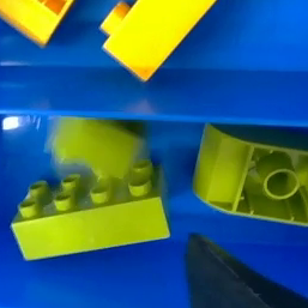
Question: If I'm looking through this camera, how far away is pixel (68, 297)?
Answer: 185 mm

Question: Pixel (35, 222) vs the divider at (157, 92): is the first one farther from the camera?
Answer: yes

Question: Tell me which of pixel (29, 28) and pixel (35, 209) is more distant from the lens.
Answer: pixel (35, 209)

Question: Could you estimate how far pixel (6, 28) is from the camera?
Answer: 188 mm

